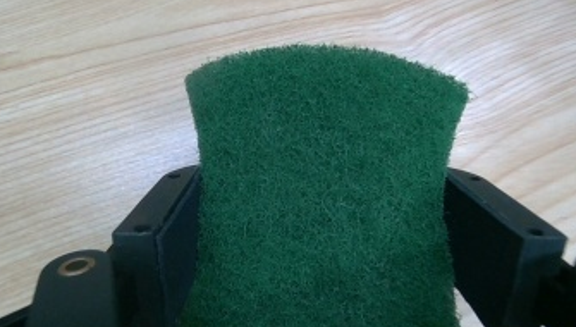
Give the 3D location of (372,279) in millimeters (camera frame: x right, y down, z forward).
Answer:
(18, 25, 80)

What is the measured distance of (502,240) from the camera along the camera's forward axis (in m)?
0.07

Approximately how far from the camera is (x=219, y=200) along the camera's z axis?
0.281 ft

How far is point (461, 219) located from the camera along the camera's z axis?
8.4 centimetres

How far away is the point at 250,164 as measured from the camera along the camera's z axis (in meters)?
0.09

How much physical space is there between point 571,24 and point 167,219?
0.17 m

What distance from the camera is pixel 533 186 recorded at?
0.433 ft

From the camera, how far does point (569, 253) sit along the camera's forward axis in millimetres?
125

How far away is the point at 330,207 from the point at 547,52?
0.13 m

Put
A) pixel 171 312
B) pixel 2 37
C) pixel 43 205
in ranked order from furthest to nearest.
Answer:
pixel 2 37 > pixel 43 205 > pixel 171 312

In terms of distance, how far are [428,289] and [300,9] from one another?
0.389 feet

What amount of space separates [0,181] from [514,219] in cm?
15.7

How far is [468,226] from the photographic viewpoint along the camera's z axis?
3.24 inches

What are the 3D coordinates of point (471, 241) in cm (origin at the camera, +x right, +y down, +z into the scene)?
(4.0, 1.7, 8.1)

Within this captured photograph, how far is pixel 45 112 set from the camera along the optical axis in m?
0.14

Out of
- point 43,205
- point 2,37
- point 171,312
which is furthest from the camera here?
point 2,37

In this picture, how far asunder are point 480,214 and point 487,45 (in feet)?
0.33

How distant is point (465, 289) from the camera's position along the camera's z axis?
8.4 cm

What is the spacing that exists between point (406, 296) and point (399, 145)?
0.03 m

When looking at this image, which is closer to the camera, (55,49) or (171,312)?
(171,312)

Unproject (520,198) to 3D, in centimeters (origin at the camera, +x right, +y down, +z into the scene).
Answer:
(8.1, 1.2, 13.1)

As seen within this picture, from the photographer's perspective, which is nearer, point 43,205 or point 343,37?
point 43,205

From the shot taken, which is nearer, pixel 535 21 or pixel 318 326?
pixel 318 326
